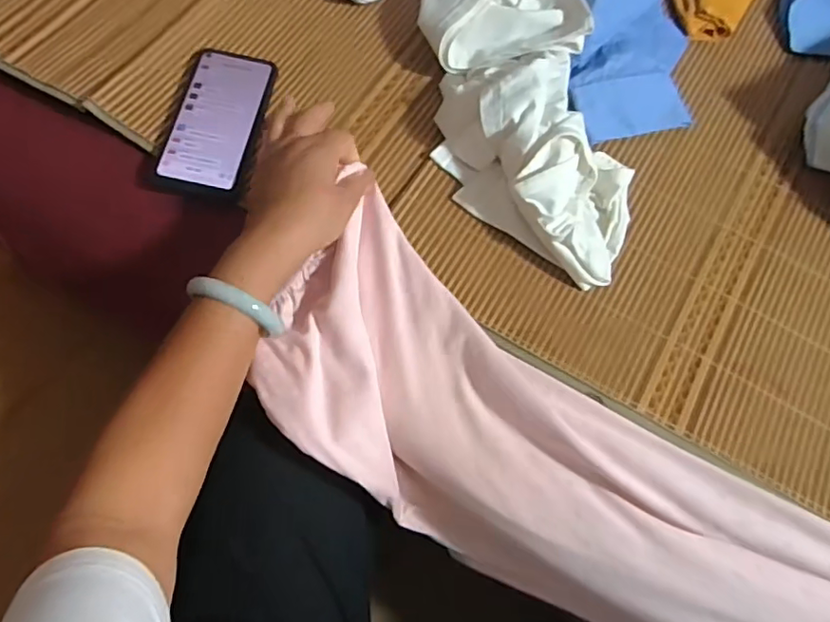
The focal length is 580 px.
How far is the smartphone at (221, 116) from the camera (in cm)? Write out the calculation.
Opposite edges: (236, 54), (192, 194)
Real size across the line of sight ≈ 13.5 cm
Apparent size = √((236 - 192)² + (194 - 54)²) = 147 px
Distance from the camera = focal length · real size / apparent size = 580 · 13.5 / 147 = 53.3 cm
